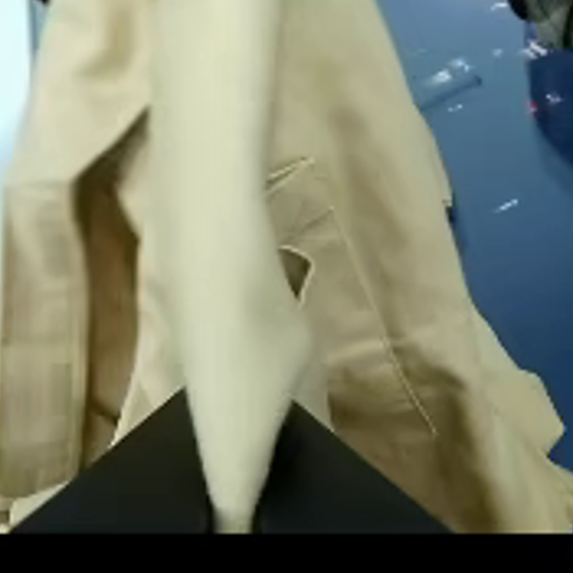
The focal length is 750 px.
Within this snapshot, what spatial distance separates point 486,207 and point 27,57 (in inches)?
24.18

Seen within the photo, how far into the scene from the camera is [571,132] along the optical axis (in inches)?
18.66

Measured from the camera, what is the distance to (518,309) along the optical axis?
1.365 feet

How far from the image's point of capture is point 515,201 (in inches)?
18.07

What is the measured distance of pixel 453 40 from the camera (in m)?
0.57

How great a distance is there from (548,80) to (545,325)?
0.19m

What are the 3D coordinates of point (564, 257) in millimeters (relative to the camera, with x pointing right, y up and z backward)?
(151, 16, -424)

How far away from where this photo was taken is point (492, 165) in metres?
0.48

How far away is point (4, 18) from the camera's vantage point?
94.9 cm

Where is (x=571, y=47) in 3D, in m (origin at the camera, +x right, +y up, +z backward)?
(0.186, 0.157, -0.514)

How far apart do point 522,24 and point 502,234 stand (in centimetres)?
18.7

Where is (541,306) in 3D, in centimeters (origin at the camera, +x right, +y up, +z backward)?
(13.5, -1.1, -41.2)

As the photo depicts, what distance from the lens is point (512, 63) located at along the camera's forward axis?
0.53 m

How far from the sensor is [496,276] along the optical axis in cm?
43.3

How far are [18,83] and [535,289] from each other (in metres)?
0.64

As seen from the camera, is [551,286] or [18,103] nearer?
[551,286]

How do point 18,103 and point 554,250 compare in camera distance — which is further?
point 18,103

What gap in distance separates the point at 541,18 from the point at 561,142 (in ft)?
0.35

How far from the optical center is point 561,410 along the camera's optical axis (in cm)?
37.3

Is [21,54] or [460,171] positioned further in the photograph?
[21,54]

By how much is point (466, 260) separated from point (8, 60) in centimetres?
65.5
